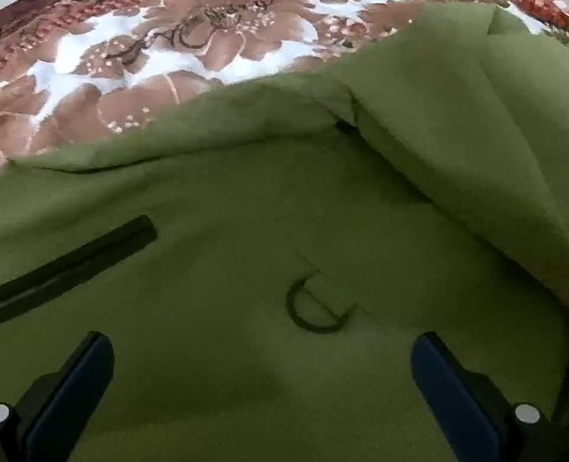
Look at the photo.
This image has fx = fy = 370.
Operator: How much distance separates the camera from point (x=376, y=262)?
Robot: 0.168 m
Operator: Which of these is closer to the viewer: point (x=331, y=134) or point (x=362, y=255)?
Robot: point (x=362, y=255)
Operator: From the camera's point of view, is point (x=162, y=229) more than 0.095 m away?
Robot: yes
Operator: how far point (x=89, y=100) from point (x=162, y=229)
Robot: 0.161 m
